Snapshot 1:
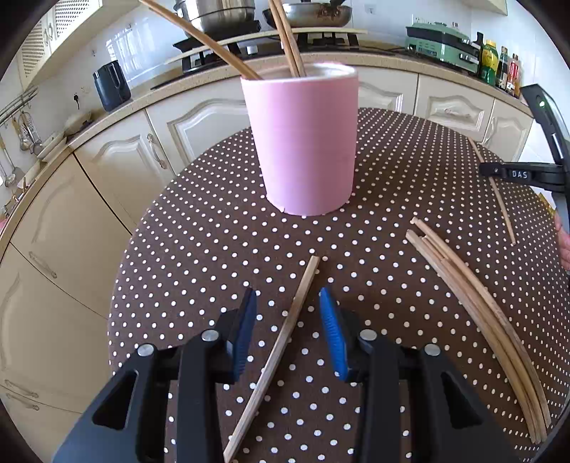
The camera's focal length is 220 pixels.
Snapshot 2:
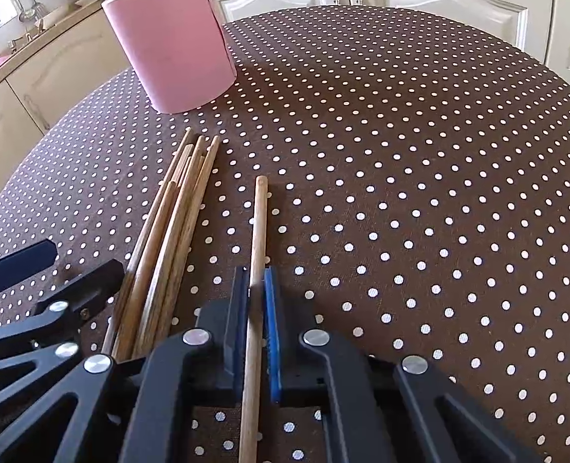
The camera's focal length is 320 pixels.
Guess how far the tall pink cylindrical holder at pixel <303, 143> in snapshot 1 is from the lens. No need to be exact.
About 0.13m
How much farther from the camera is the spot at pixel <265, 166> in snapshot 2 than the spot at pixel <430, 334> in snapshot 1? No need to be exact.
0.07m
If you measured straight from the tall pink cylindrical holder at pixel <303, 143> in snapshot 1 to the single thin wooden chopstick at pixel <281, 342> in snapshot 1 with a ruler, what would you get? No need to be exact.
About 0.12m
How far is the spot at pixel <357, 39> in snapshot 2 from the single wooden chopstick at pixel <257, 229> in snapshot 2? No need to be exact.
About 0.22m
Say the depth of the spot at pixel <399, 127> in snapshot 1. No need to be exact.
About 0.27m
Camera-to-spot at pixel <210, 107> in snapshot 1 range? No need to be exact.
About 0.50m
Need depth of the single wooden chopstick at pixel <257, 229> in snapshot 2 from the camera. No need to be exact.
About 0.15m
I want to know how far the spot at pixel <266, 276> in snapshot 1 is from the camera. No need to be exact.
About 0.15m
